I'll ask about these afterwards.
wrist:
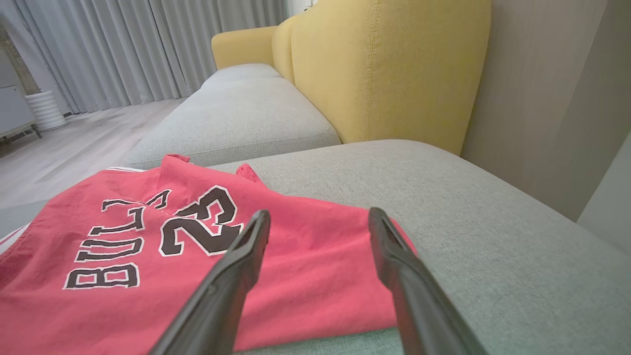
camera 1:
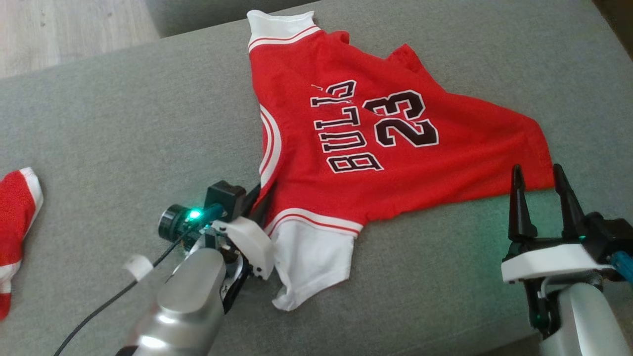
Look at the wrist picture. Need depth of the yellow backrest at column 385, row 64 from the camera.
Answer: 49.9 cm.
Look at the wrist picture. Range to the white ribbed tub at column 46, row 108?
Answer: 230.1 cm.
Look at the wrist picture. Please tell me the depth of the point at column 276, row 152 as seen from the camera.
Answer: 59.9 cm.
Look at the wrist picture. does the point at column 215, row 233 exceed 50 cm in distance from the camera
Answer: No.
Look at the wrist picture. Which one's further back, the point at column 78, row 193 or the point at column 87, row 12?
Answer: The point at column 87, row 12.
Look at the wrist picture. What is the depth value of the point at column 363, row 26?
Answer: 49.1 cm.
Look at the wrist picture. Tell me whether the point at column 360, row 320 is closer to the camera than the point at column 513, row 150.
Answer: Yes.
